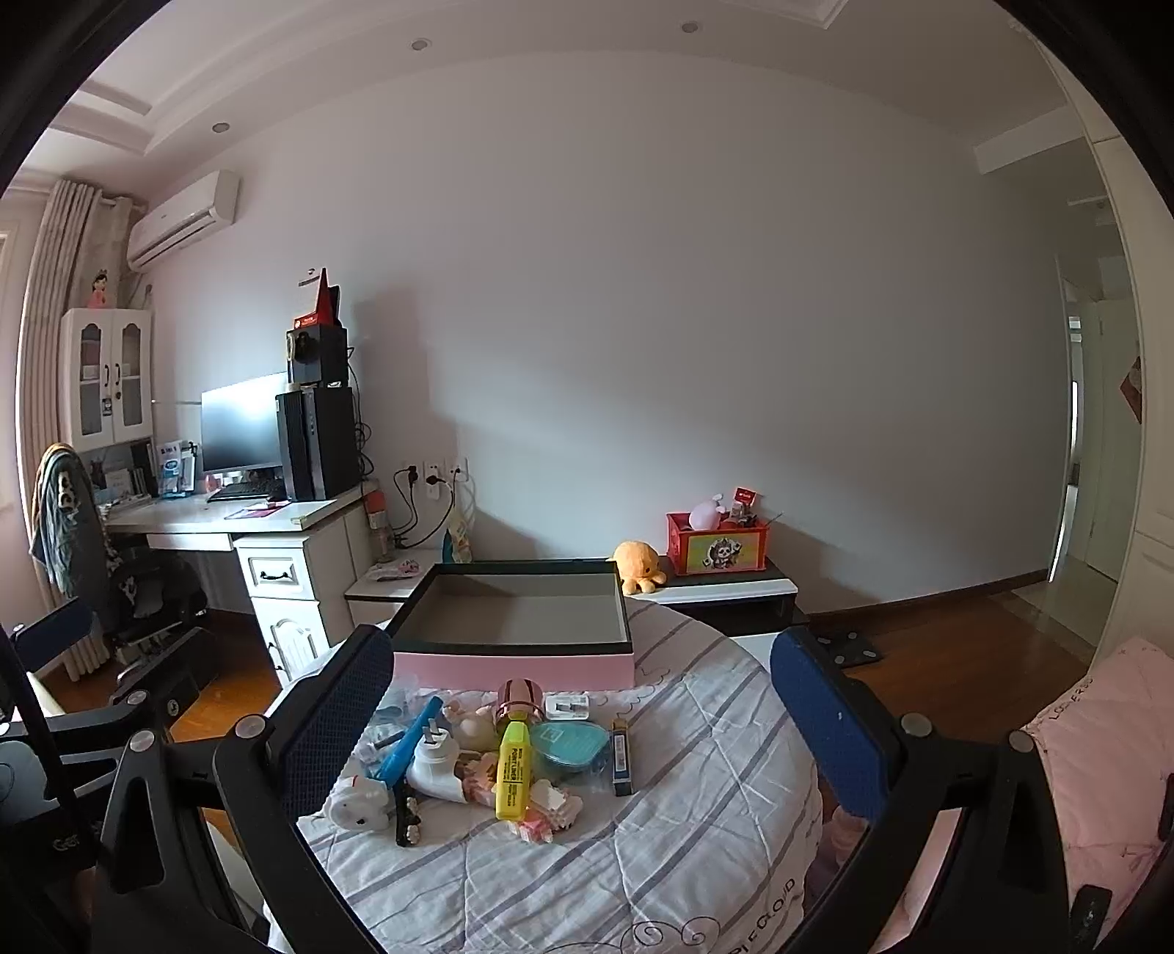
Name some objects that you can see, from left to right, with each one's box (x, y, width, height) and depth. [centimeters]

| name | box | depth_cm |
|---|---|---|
| computer monitor | [200, 372, 88, 101] | 142.5 |
| black computer tower | [276, 389, 40, 112] | 125.8 |
| small black box | [286, 324, 63, 61] | 126.3 |
| black computer tower | [302, 386, 59, 114] | 133.0 |
| white animal figurine | [324, 758, 67, 73] | 25.0 |
| pink black box | [387, 560, 248, 131] | 59.1 |
| white animal figurine | [443, 699, 57, 55] | 35.6 |
| yellow highlighter | [495, 720, 35, 102] | 30.1 |
| teal plastic container | [530, 721, 79, 60] | 33.7 |
| white power adapter | [544, 693, 46, 28] | 38.1 |
| orange plush toy | [611, 541, 56, 54] | 140.0 |
| red cardboard box | [667, 513, 102, 62] | 147.3 |

